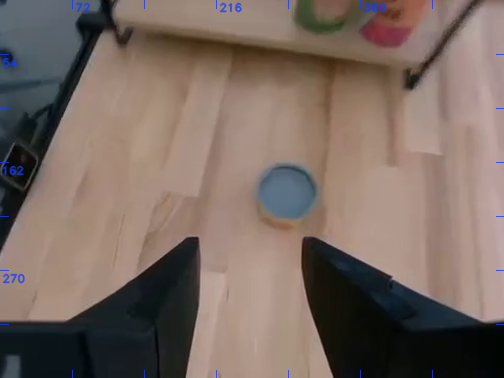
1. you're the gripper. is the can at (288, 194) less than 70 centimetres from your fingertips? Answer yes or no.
Yes.
